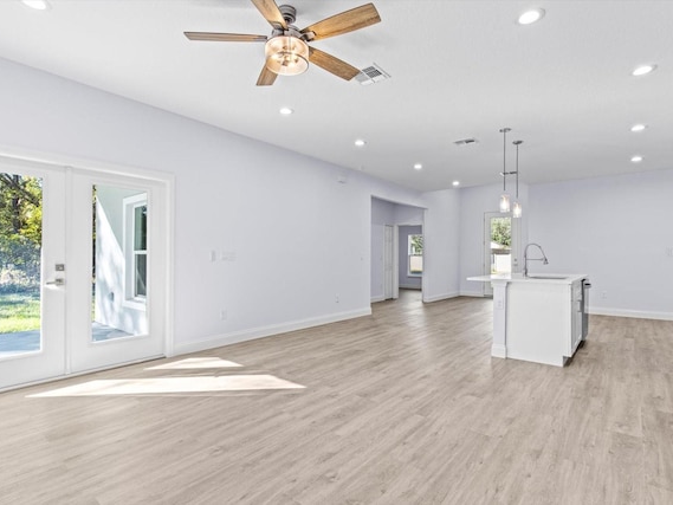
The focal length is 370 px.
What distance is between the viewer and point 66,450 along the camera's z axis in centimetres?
233

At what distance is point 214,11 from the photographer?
253cm

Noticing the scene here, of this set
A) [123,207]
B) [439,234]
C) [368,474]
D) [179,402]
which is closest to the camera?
[368,474]

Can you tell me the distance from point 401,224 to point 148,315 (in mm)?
7385

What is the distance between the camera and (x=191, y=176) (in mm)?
4576

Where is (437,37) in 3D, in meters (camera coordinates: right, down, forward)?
(0.75, -1.61, 2.79)

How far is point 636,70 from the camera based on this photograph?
327 cm

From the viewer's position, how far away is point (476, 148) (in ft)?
18.4

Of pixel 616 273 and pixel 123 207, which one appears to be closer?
pixel 123 207

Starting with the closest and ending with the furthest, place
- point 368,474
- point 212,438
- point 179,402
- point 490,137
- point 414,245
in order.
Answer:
point 368,474
point 212,438
point 179,402
point 490,137
point 414,245

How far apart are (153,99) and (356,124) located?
7.65 feet

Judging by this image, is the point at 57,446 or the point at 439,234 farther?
the point at 439,234

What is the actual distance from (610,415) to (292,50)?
3.52 m

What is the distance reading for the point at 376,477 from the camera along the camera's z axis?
207 centimetres

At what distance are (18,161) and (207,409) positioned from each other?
111 inches

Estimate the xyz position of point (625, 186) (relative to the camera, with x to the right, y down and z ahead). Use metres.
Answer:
(5.68, -1.31, 7.40)

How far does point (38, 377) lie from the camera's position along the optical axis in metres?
3.43

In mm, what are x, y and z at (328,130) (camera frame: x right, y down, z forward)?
(-113, -1608, 4909)

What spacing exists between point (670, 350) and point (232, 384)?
540cm

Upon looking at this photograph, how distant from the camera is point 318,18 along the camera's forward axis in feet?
8.59

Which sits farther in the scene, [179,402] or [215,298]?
[215,298]

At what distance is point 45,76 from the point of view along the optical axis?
3411 mm

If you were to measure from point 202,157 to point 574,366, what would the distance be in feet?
16.4
